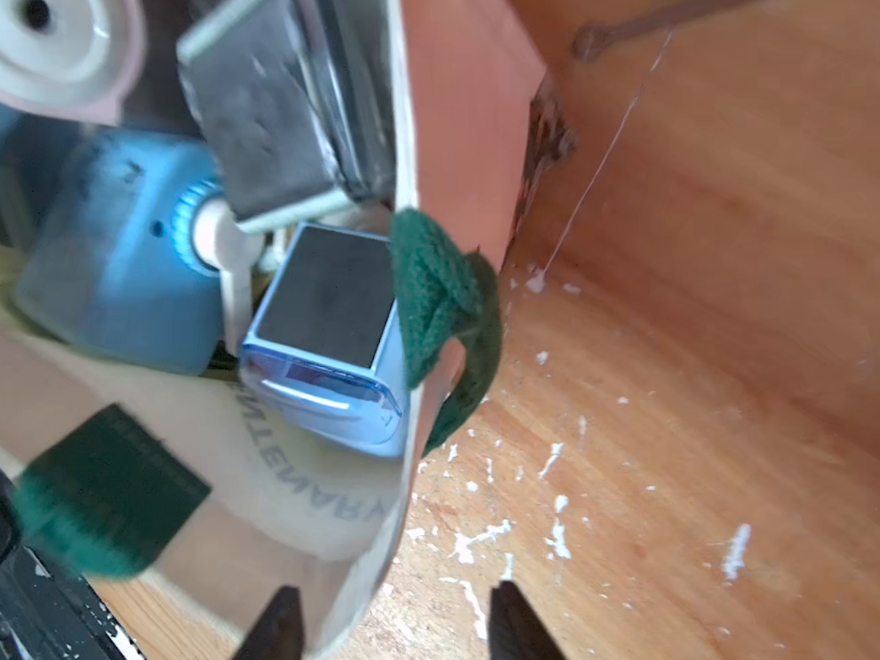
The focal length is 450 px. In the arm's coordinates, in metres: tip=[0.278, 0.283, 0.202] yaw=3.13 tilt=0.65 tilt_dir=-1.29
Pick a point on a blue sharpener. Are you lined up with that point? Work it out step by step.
Blue sharpener: at (326, 333)
Going straight down, the gripper lands at: (468, 490)
Gap right in the picture ~ -0.032 m
Gap up in the picture ~ 0.063 m
Picture right, in the arm's axes = (cos(yaw), sin(yaw)) = (cos(3.13), sin(3.13)) = (-1.000, 0.012)
Picture up, in the arm's axes = (-sin(yaw), cos(yaw)) = (-0.012, -1.000)
Move = gap right * picture right + gap up * picture up = -0.032 * (-1.000, 0.012) + 0.063 * (-0.012, -1.000) = (0.031, -0.063) m
New position = tip + move = (0.278, 0.283) + (0.031, -0.063) = (0.309, 0.220) m
Distance to move = sqrt(0.031**2 + (-0.063)**2) = 0.070 m
Lined up (within 0.02 m)? 0.070 >= 0.02, so no
